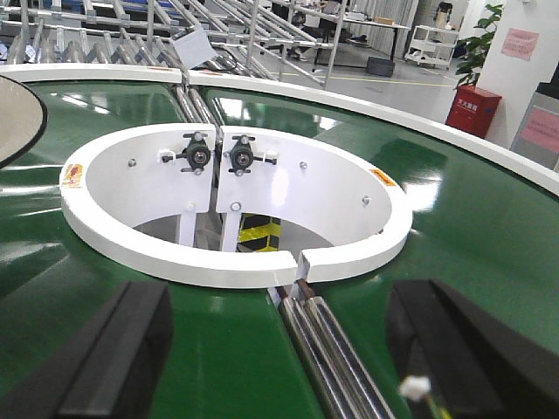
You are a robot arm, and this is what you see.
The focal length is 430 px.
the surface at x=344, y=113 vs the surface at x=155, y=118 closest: surface at x=155, y=118
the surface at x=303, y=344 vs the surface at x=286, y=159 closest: surface at x=303, y=344
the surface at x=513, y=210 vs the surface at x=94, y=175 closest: surface at x=94, y=175
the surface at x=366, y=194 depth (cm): 97.5
